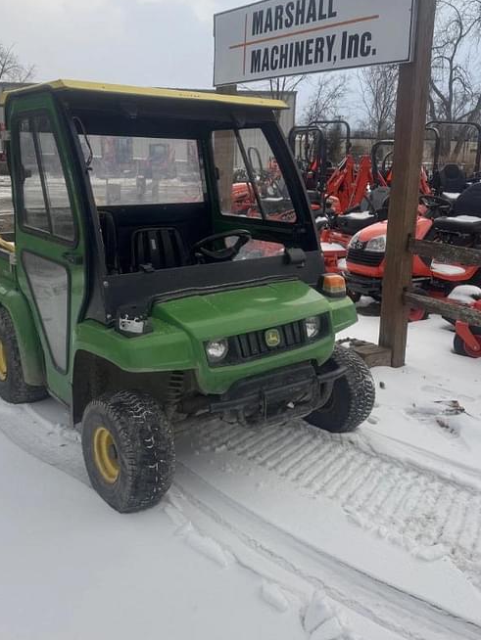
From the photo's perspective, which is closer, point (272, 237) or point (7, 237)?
point (272, 237)

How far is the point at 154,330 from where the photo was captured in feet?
9.08

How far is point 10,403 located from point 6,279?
0.82 metres

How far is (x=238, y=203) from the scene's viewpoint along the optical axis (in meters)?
4.11

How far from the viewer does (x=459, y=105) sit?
79.4ft

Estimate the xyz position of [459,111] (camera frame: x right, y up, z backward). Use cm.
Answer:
(863, 823, -2441)

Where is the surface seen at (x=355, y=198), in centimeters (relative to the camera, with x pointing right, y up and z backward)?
(199, 212, -1080)

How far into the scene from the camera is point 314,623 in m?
2.33

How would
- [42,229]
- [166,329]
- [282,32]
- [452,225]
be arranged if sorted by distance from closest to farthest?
[166,329] < [42,229] < [282,32] < [452,225]

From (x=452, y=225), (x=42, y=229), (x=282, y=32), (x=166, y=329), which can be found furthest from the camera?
(x=452, y=225)

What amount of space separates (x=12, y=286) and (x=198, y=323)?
5.59 ft

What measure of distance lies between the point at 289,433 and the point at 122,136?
2.03m

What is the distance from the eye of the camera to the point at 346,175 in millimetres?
11241

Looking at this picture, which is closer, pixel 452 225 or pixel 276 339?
pixel 276 339

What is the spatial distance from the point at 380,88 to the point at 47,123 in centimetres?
2353

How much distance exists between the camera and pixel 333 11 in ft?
14.7

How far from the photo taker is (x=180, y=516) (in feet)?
9.59

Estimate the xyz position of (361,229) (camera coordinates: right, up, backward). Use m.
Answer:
(1.50, 1.12, -7.70)

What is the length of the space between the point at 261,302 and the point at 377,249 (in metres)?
3.93

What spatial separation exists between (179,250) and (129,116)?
111cm

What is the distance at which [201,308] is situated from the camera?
9.59 ft

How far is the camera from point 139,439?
2797 millimetres

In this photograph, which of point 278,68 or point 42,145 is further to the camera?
point 278,68
